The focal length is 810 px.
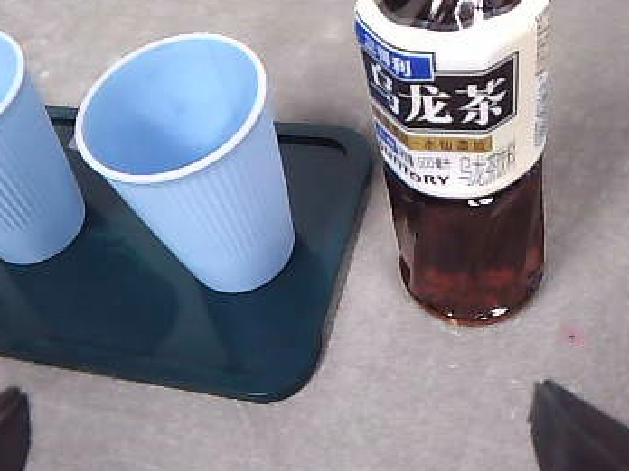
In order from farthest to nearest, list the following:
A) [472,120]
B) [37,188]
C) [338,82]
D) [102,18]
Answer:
[102,18] → [338,82] → [37,188] → [472,120]

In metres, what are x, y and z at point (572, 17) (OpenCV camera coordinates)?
(0.145, -0.124, 0.466)

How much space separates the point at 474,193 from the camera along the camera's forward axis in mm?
289

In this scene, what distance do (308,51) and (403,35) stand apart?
0.257 metres

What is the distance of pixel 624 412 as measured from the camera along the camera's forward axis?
338 mm

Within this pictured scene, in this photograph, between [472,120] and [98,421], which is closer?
[472,120]

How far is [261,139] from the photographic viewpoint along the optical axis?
1.080 feet

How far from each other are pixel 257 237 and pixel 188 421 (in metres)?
0.089

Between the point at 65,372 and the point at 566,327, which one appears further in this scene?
the point at 65,372

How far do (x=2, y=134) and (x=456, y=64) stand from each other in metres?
0.216

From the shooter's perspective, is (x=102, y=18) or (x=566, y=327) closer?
(x=566, y=327)

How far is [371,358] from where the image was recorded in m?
0.371

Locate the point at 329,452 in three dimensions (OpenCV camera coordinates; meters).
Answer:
(0.006, 0.092, 0.350)

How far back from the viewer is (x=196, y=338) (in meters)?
0.388

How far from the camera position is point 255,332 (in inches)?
15.09

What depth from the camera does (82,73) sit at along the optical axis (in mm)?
518

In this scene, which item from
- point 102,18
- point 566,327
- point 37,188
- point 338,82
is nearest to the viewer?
point 566,327

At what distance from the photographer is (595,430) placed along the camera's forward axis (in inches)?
4.17

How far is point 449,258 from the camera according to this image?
33.0 cm

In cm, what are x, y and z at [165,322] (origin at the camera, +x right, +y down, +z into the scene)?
(-7.3, 4.2, 39.7)

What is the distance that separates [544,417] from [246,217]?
0.243 m

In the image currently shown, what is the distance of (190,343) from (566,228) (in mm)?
186

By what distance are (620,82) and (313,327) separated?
20.9cm
